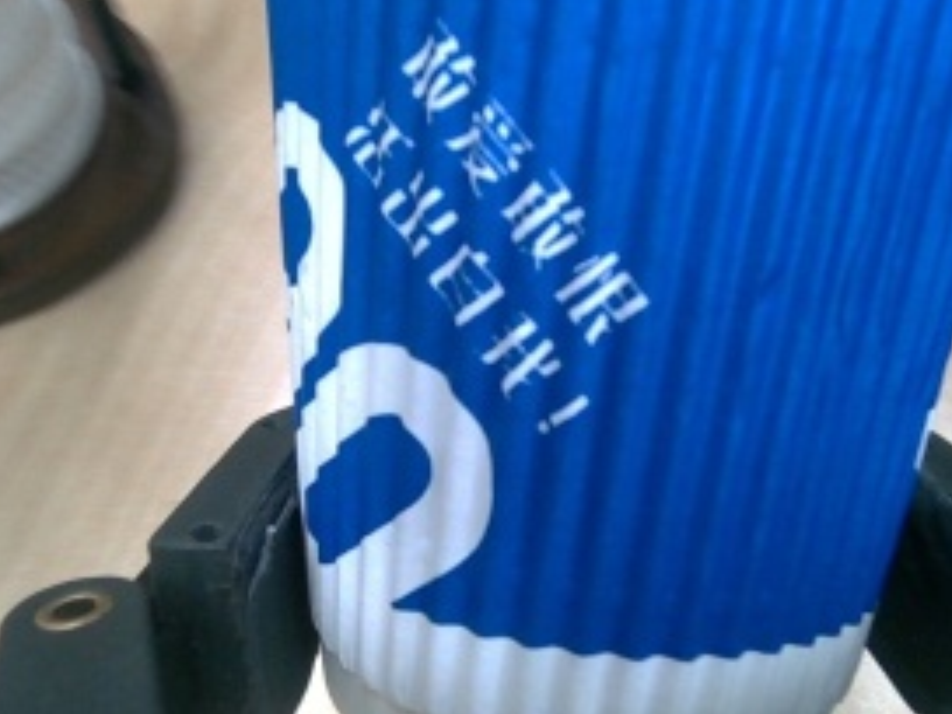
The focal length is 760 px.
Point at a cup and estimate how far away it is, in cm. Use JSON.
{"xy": [638, 190], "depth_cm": 4.9}
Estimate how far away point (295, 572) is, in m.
0.080
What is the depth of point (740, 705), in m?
0.065
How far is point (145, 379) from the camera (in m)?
0.175
